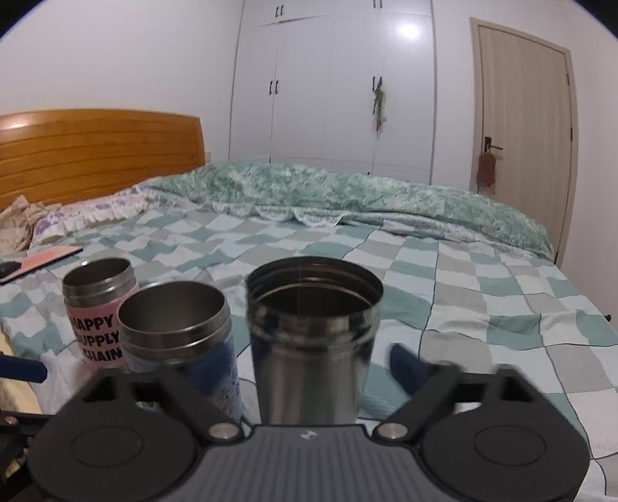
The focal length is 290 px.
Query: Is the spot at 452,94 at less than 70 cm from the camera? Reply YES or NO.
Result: NO.
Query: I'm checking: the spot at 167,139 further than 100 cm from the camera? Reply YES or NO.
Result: YES.
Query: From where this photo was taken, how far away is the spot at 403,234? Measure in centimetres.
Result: ~84.8 cm.
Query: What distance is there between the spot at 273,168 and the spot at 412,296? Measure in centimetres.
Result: ~101.1 cm.
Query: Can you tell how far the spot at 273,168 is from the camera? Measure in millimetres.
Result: ~1244 mm.
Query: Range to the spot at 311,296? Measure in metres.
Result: ~0.140 m.
